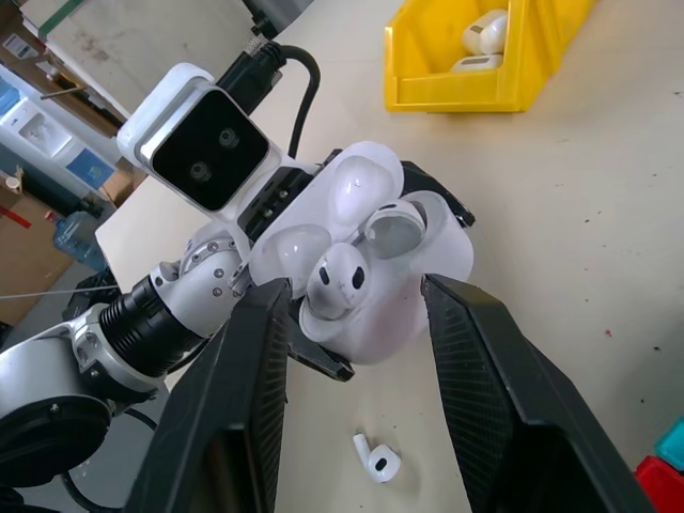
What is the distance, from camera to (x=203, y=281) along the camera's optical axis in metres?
0.24

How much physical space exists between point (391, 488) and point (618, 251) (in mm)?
166

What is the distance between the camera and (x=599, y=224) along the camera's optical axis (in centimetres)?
22.4

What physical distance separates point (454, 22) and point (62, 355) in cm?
38.8

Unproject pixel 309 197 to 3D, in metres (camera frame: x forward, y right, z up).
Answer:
(0.124, -0.008, 0.017)

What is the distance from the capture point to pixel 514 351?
6.7cm

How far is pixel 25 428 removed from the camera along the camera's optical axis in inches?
8.41

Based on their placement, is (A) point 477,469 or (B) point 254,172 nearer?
(A) point 477,469

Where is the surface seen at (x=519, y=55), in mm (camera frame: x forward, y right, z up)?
(256, 112, 123)

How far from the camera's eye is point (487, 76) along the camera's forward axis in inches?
10.93

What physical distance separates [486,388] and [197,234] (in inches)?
8.82

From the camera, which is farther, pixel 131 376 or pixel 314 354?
pixel 131 376

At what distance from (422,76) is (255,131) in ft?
0.64

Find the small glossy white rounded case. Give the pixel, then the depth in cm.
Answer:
(370, 268), 11.6 cm

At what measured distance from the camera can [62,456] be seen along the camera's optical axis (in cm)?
23.1

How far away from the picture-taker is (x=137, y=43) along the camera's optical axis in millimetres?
905

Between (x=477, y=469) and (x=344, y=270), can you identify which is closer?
(x=477, y=469)

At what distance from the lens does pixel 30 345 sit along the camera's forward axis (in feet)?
0.82
